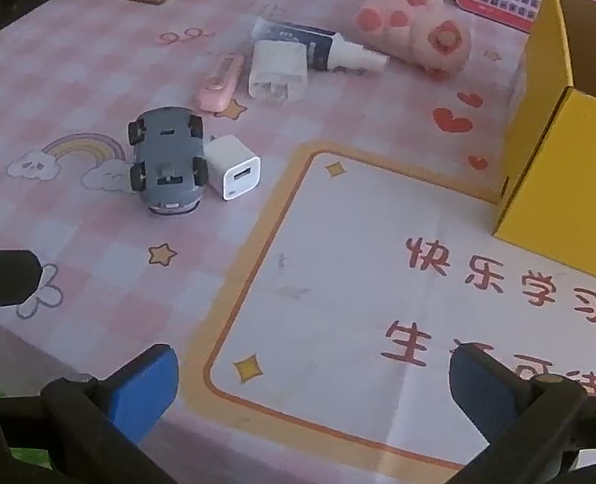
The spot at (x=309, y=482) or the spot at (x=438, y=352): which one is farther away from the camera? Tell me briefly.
It's the spot at (x=438, y=352).
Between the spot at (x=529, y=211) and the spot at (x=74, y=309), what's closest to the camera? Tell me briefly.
Closer: the spot at (x=74, y=309)
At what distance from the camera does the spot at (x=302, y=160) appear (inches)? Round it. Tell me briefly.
It's about 13 inches away.
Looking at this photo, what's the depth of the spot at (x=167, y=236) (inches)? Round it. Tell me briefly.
11 inches or so.
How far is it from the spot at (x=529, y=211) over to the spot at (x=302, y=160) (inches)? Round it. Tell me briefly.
I'd say 6 inches.
